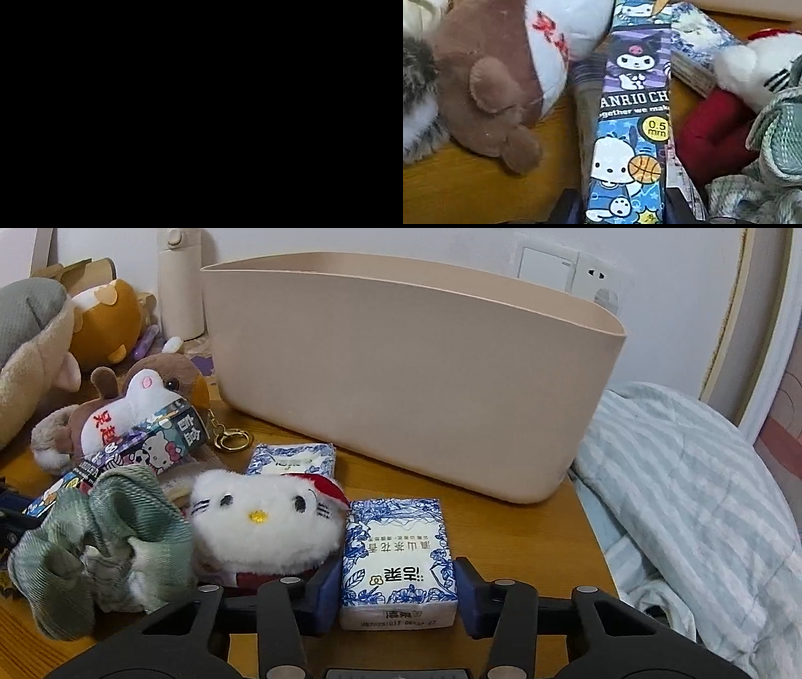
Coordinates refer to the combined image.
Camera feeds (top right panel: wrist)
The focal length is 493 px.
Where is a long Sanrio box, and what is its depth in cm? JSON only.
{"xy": [628, 153], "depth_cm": 14.3}
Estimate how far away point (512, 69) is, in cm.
15.7
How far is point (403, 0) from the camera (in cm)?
18.9
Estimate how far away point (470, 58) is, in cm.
15.3
